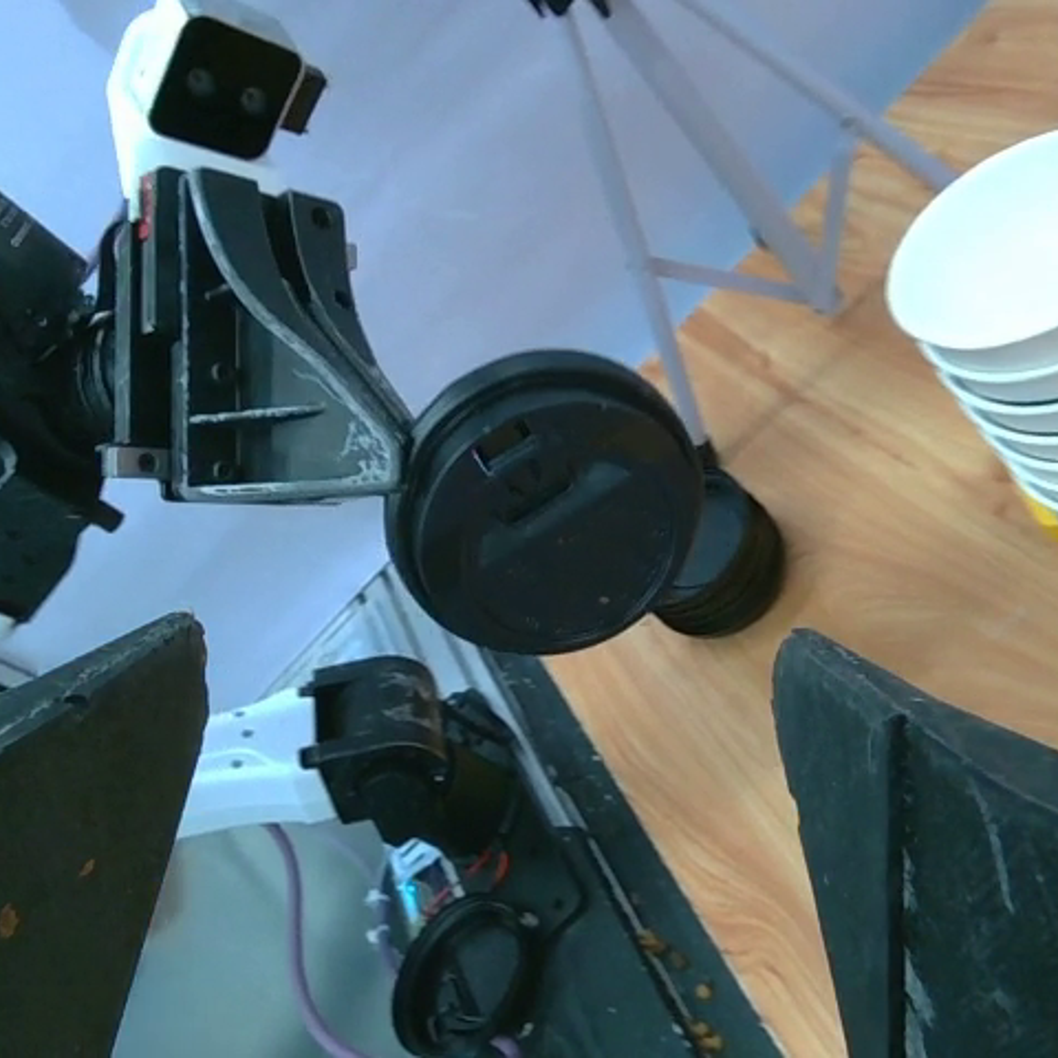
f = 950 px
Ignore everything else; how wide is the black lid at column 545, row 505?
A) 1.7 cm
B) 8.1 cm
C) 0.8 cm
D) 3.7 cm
B) 8.1 cm
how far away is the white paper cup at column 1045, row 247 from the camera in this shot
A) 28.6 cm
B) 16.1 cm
A) 28.6 cm
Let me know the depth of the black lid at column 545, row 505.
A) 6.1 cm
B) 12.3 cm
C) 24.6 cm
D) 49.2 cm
C) 24.6 cm
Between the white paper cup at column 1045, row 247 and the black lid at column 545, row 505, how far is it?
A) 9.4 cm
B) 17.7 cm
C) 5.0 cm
B) 17.7 cm
